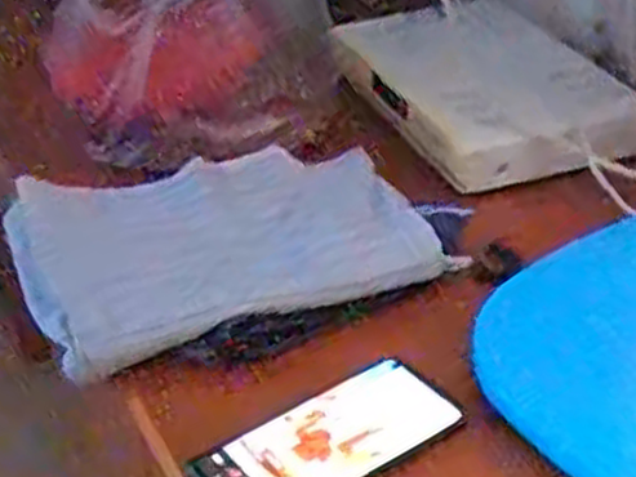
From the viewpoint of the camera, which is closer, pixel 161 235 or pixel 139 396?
pixel 139 396

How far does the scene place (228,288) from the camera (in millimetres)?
720

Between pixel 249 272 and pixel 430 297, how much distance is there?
0.429ft

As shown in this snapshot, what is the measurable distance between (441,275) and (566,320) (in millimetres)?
101

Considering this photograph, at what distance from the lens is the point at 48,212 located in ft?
2.39

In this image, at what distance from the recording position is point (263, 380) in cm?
67.8

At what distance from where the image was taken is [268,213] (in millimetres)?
749

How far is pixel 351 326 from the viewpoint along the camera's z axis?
69.9cm

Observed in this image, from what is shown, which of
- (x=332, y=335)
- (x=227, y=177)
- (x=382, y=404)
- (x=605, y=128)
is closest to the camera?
(x=382, y=404)

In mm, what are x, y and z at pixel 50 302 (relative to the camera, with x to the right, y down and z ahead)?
(-181, 43, 674)

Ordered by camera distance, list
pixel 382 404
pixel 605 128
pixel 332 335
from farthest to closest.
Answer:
pixel 605 128 → pixel 332 335 → pixel 382 404

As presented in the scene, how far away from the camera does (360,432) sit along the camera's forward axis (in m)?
0.59

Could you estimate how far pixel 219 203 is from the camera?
762 millimetres

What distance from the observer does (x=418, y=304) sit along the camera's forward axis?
0.71 m

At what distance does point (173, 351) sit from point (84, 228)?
133 mm

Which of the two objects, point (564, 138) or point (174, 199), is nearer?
point (174, 199)

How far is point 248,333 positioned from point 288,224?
10.2 cm

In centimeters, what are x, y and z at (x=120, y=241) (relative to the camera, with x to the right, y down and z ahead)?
(-14.5, 0.3, 73.4)

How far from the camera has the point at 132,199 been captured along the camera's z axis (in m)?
0.76

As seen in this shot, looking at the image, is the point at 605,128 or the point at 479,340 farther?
the point at 605,128

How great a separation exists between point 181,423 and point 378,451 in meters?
0.16

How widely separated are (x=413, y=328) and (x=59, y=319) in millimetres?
247

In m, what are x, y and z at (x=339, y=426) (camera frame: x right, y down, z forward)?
(0.013, 0.112, 0.591)
